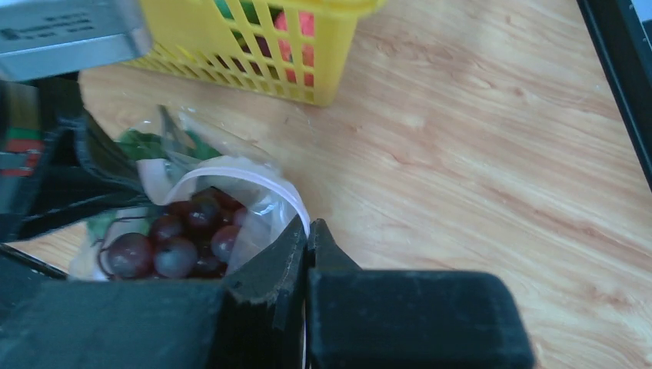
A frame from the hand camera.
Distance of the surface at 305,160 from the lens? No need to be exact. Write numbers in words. thirty-five centimetres
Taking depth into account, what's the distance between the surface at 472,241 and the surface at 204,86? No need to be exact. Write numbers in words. thirty-three centimetres
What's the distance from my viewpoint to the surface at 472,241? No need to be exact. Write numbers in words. thirty-three centimetres
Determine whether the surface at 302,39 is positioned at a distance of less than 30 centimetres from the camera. yes
